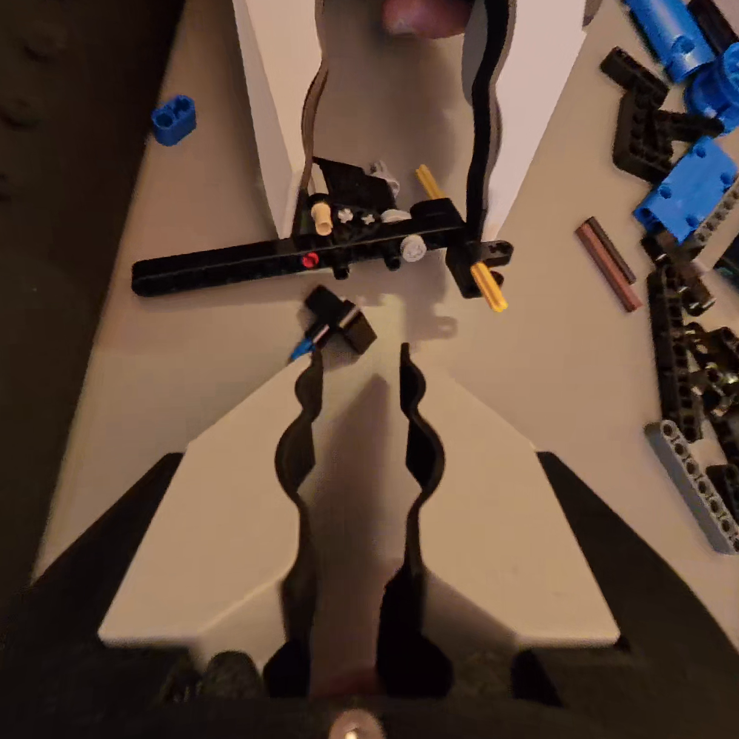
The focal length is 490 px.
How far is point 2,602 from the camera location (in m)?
0.11

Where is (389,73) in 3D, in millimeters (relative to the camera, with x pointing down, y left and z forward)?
(-112, -7, 196)

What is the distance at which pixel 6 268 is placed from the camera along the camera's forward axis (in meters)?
0.12

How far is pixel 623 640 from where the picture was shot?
6.1 cm

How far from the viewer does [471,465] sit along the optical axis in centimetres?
9.0

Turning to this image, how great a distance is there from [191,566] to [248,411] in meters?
0.04

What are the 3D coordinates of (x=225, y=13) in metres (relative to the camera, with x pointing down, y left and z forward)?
(-0.126, 0.052, 0.183)

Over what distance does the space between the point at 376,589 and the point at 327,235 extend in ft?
0.36

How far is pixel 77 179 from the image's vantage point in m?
0.14

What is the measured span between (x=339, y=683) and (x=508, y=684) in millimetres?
100

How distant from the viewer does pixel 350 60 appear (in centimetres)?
19.3

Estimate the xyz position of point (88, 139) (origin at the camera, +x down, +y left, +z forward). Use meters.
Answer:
(-0.063, 0.079, 0.140)

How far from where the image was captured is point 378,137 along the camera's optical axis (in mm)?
188

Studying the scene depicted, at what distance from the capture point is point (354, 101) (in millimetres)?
189

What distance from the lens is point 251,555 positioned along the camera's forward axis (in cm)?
7.1
